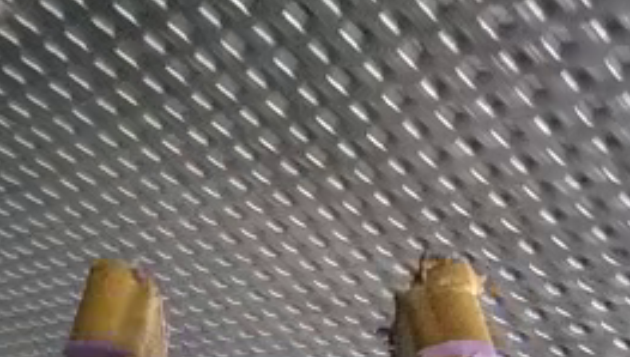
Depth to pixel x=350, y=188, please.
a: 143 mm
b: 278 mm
b

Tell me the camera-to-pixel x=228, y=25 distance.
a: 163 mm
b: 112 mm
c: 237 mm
c

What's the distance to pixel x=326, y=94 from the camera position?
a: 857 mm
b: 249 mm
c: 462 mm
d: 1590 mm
b

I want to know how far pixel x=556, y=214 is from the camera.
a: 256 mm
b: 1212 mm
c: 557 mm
a

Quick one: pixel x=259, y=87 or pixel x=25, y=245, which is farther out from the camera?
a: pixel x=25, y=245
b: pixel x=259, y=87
a

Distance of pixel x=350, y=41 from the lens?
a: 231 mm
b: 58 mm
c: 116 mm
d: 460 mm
a

